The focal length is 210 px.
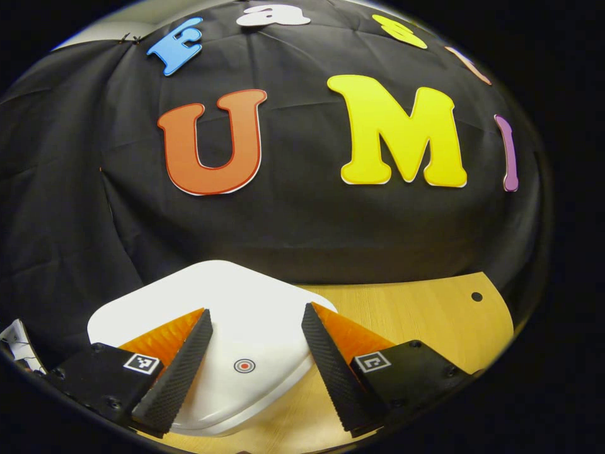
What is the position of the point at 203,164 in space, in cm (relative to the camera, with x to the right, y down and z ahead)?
(-23.1, -17.6, 42.2)

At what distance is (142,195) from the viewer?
1.443 ft

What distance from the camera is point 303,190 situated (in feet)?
1.455

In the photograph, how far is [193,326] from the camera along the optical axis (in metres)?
0.104

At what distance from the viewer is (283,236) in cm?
48.3

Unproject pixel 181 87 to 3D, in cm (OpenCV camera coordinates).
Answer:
(-31.2, -46.6, 36.1)

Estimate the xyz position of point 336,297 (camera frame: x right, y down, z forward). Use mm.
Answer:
(103, 222, 529)

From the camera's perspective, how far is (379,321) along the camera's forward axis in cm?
44.1

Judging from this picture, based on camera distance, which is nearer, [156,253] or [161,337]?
[161,337]

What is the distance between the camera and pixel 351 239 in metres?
0.482

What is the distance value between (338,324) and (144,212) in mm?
619

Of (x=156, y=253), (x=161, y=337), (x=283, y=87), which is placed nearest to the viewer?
(x=161, y=337)

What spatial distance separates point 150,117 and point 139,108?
0.081m

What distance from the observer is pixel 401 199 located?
43.6 centimetres

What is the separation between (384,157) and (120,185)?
737 millimetres

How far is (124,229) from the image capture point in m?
0.465

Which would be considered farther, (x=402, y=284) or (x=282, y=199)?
(x=402, y=284)

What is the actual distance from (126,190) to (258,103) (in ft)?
1.578

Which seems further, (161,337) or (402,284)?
(402,284)

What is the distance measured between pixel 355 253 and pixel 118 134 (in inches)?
32.01

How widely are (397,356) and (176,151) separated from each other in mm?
577

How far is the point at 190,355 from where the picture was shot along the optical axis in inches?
3.13

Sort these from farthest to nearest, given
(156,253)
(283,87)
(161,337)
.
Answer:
1. (156,253)
2. (283,87)
3. (161,337)
